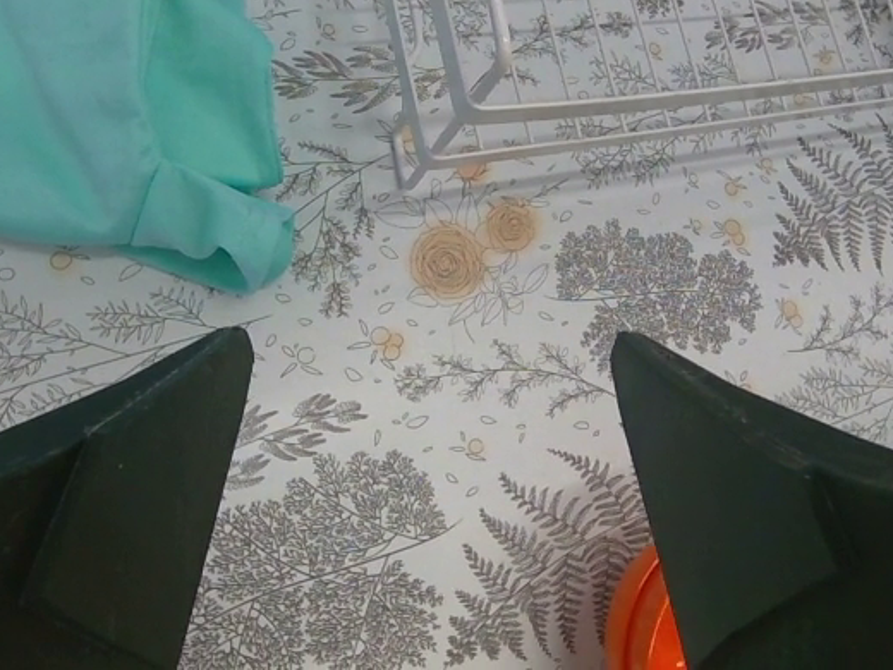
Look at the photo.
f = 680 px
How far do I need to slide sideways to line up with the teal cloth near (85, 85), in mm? 143 mm left, more or less.
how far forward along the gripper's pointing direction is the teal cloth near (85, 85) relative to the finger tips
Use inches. That'd be 5.8 in.
